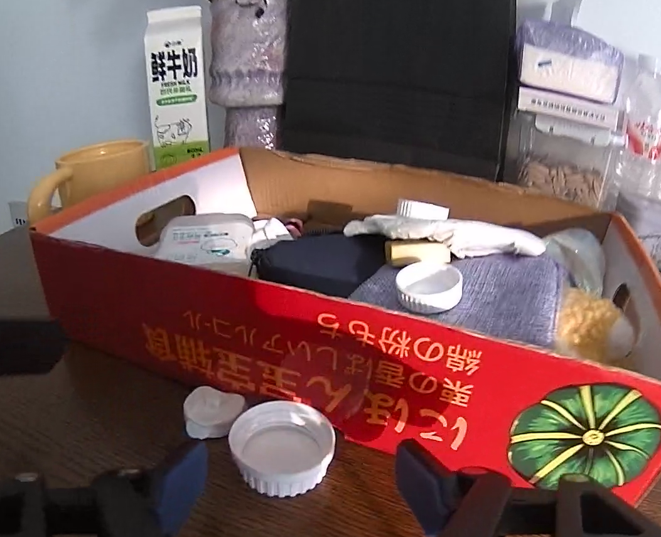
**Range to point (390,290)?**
0.215 metres or so.

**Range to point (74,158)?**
0.418 metres or so.

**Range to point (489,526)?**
0.067 metres or so.

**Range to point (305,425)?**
0.180 metres or so.

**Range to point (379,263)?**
0.254 metres or so.

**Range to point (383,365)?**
0.162 metres or so.

